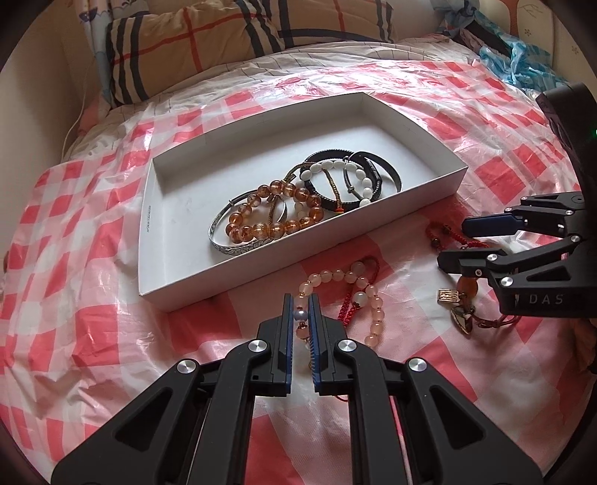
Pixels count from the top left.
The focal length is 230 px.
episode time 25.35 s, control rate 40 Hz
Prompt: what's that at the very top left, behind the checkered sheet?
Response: a tan plaid pillow

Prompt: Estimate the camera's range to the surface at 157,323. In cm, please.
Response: about 14.4 cm

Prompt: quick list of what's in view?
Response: A white tray with bracelets in it, more bracelets on a red and white checkered sheet, plaid pillows, and black gripper parts at the bottom and right.

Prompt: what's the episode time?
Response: 25.35 s

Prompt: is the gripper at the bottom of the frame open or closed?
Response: It's nearly closed, with just a narrow gap between the fingers.

